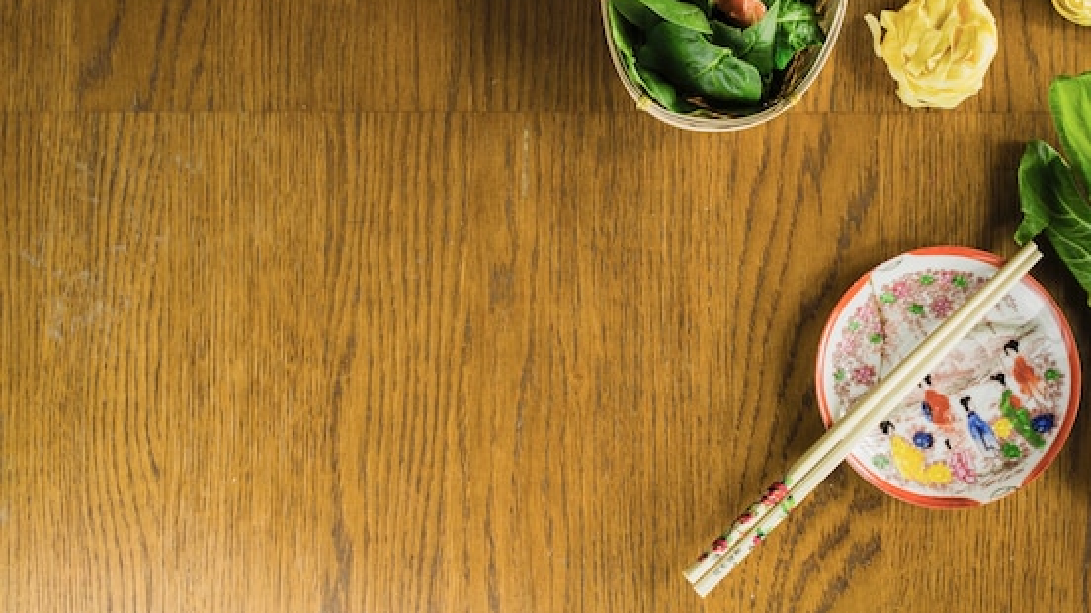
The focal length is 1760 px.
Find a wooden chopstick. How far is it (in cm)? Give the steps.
Position in the image: (850, 432)
Endpoints: (692, 586), (1036, 250)
Span in pixels = sqrt((1036 - 692)^2 + (586 - 250)^2) = 481 px
Actual span ≈ 22.3 cm
Distance from the camera = focal length * actual span / span in pixels = 1760 * 22.3 / 481 = 81.6 cm
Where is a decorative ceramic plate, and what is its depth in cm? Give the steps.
Position in the image: (965, 392)
Endpoints: (854, 283), (1042, 469)
Span in pixels = sqrt((1042 - 854)^2 + (469 - 283)^2) = 264 px
Actual span ≈ 12.5 cm
Distance from the camera = focal length * actual span / span in pixels = 1760 * 12.5 / 264 = 83.3 cm
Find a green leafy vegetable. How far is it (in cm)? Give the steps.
Position in the image: (700, 64)
Endpoints: (649, 40), (759, 91)
Span in pixels = sqrt((759 - 649)^2 + (91 - 40)^2) = 121 px
Actual span ≈ 5.4 cm
Distance from the camera = focal length * actual span / span in pixels = 1760 * 5.4 / 121 = 78.5 cm
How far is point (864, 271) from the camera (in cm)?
84.4
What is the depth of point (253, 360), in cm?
85.0
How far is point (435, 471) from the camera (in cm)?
84.7
